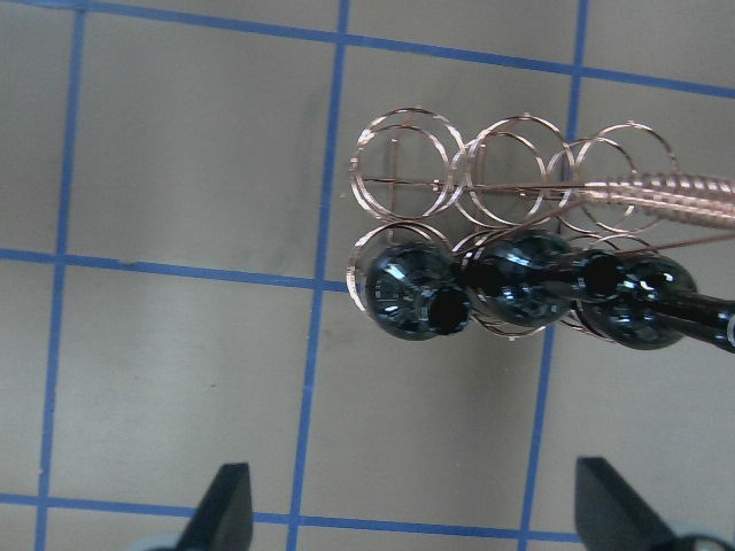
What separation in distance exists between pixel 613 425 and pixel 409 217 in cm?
30.5

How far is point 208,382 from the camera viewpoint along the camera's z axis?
0.519 m

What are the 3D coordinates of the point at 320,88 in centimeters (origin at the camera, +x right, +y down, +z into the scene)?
(-5.1, -17.6, 51.1)

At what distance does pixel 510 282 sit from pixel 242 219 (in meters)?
0.272

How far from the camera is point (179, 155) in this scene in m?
0.505

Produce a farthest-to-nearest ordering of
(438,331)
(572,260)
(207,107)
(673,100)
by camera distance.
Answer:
(673,100) → (207,107) → (572,260) → (438,331)

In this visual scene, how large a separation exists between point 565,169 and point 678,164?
0.120m

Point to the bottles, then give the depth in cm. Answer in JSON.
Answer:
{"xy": [523, 281], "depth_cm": 35.6}

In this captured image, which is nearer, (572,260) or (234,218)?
(572,260)

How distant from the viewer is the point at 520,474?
549 millimetres

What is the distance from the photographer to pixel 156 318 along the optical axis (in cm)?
51.2

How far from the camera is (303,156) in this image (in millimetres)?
513

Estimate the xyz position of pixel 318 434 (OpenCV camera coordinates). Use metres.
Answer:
(-0.056, 0.162, 0.531)

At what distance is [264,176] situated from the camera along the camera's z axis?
512mm

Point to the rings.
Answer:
(402, 172)

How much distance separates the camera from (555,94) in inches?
20.80

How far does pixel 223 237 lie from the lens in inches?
20.17

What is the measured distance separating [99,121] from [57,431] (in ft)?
0.984
